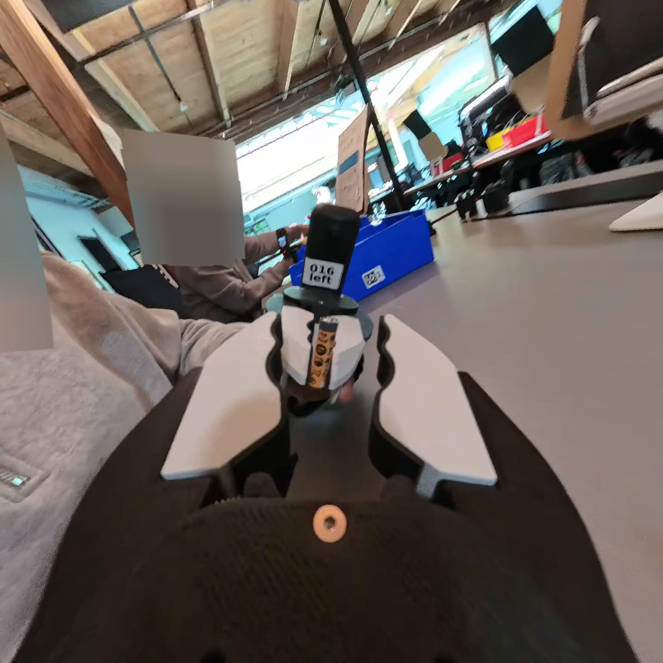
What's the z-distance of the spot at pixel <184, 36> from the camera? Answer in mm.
About 3386 mm

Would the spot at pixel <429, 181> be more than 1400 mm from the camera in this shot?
Yes

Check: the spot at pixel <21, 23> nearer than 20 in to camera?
No

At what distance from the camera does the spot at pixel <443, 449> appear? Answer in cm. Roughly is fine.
About 7 cm

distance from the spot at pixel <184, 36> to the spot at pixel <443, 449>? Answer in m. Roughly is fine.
About 5.23 m

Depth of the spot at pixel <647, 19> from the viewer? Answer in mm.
About 251 mm

